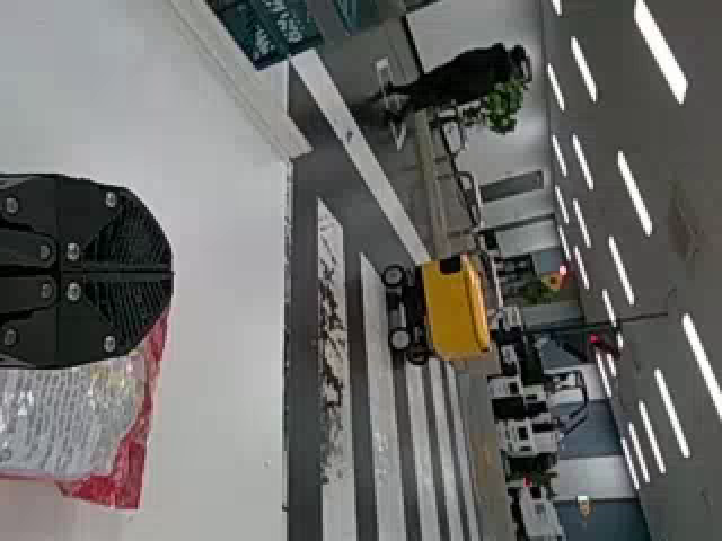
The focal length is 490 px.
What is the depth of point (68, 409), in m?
0.241
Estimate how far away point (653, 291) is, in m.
6.575
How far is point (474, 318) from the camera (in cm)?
364.4
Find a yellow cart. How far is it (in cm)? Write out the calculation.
Position in the image: (436, 300)
Opposite edges: (430, 263), (442, 359)
Span in pixels = √((442 − 430)² + (359 − 263)²) = 97 px
True span ≈ 74.9 cm
Depth = focal length × true span ÷ span in pixels = 490 × 74.9 ÷ 97 = 378.4 cm
